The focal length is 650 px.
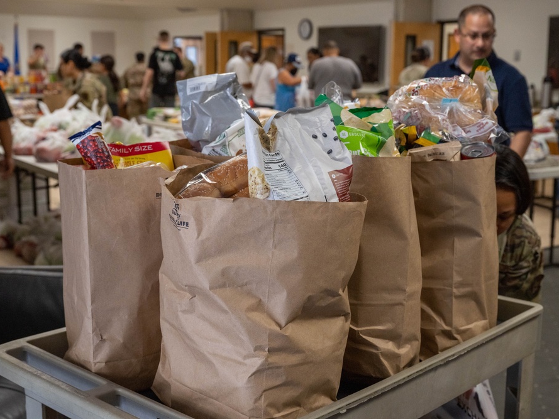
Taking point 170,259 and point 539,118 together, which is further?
point 539,118

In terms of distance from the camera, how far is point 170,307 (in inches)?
31.8

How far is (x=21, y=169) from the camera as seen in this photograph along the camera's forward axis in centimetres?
509

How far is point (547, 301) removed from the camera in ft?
11.9

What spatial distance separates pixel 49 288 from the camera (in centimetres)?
183

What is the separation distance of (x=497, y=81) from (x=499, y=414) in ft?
4.65

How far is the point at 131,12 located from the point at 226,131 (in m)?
17.4

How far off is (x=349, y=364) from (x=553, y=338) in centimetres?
254

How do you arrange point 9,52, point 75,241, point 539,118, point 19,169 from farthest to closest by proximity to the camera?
1. point 9,52
2. point 539,118
3. point 19,169
4. point 75,241

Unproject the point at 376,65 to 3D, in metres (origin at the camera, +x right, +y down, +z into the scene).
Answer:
(1.62, -2.41, 10.90)

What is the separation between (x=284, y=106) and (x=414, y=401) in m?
6.89

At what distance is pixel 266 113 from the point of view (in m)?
4.02

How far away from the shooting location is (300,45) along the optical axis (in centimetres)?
1249

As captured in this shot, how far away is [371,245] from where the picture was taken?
87 cm

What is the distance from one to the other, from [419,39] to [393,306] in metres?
10.0

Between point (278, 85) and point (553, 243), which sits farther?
point (278, 85)

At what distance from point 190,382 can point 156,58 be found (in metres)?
7.82

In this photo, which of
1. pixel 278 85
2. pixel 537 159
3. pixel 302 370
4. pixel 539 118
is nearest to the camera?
pixel 302 370

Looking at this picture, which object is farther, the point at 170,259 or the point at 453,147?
the point at 453,147

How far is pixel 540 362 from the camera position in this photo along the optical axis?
285 centimetres

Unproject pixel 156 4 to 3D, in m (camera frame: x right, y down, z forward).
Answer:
(-2.65, -4.42, 14.05)

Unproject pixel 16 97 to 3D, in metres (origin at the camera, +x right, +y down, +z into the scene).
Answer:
(-3.68, -1.57, 9.17)

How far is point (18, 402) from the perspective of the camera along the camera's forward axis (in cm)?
158
